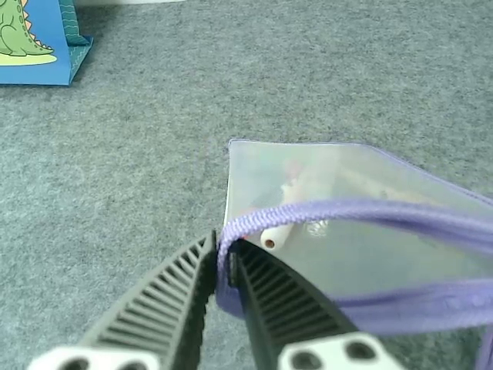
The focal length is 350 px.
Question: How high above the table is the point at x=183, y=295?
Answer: It's 165 mm up.

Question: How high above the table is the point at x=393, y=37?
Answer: It's 0 mm up.

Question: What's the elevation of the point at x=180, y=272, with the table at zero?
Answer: It's 159 mm up.

